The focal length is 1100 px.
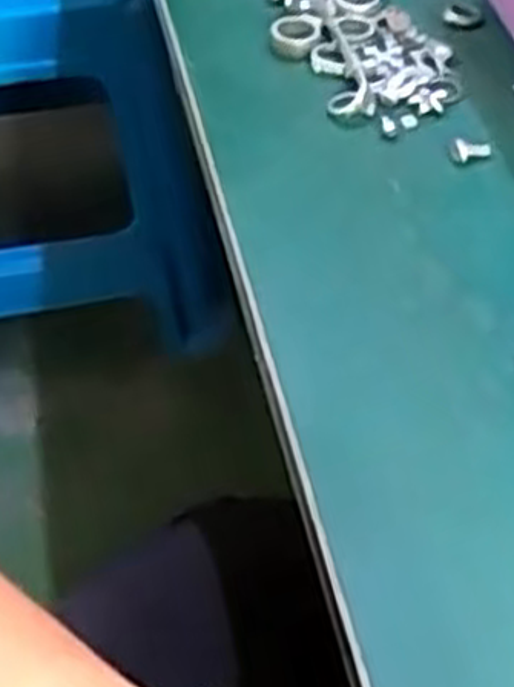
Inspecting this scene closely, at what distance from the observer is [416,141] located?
512 millimetres

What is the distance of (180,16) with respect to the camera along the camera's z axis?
606 mm

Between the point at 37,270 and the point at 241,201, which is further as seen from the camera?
the point at 37,270

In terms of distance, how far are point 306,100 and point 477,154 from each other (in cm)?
9.2

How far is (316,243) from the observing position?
46.3 centimetres

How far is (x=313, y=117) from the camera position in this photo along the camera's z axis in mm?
524

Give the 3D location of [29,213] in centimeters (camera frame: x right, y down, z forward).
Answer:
(-36.7, -21.1, 178.1)

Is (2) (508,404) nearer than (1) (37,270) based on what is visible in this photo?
Yes

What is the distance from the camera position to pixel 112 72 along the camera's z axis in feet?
3.68

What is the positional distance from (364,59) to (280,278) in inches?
6.48

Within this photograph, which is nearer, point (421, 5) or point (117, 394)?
point (421, 5)

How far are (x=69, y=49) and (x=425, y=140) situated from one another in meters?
0.68

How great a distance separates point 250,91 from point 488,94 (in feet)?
0.39

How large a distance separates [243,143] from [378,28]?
0.11 m

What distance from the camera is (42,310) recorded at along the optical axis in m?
1.29

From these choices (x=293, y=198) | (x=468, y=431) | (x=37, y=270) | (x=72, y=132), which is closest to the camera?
(x=468, y=431)

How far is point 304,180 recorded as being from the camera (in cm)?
49.3

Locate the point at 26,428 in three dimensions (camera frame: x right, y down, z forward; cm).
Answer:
(-27.5, 9.9, 134.5)

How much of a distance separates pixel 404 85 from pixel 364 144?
5.0 centimetres

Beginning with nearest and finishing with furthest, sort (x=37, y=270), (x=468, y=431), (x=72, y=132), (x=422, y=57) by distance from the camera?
1. (x=468, y=431)
2. (x=422, y=57)
3. (x=37, y=270)
4. (x=72, y=132)

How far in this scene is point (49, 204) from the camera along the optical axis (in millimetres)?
1775

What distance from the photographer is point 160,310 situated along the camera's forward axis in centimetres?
129.8

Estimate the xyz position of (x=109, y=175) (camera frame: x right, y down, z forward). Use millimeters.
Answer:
(-231, -264, 1715)
